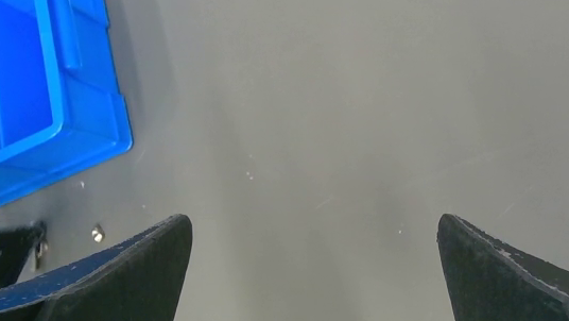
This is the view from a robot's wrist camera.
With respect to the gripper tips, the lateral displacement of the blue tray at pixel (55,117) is 20.4 cm to the left.
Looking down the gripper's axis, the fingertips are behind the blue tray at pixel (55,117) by 15.4 cm.
